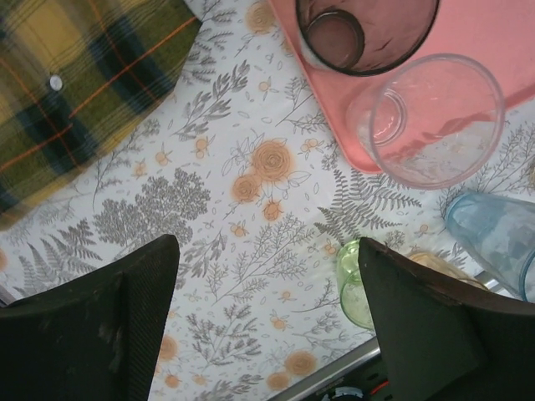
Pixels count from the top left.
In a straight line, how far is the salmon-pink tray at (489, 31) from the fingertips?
32.5 cm

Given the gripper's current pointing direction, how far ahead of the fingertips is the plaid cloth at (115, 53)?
20.7 cm

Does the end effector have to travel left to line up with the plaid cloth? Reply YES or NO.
YES

